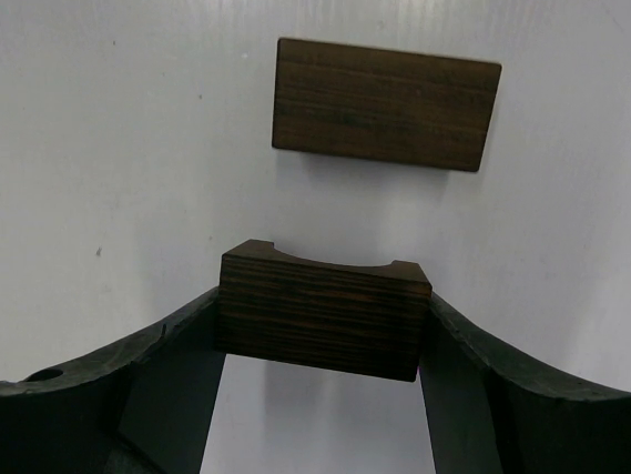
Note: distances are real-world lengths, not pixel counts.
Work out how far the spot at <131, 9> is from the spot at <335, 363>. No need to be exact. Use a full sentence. As the crow flies, the spot at <131, 9> to the spot at <335, 363> is 127 mm.
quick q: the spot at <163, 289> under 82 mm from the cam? No.
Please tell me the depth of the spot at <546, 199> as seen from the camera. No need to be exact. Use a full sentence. The spot at <546, 199> lies at roughly 148 mm from the camera.
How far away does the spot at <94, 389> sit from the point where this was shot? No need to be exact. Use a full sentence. From the viewpoint of this photo, the spot at <94, 389> is 69 mm away.
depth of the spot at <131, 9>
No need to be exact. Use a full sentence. Seen from the camera, the spot at <131, 9> lies at a depth of 142 mm.
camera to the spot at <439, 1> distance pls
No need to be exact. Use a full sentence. Seen from the camera, the spot at <439, 1> lies at a depth of 131 mm.
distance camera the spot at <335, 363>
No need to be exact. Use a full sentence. The distance between the lens and the spot at <335, 363> is 124 mm.
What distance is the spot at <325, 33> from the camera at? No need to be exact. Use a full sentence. From the viewpoint of this photo, the spot at <325, 33> is 138 mm away.
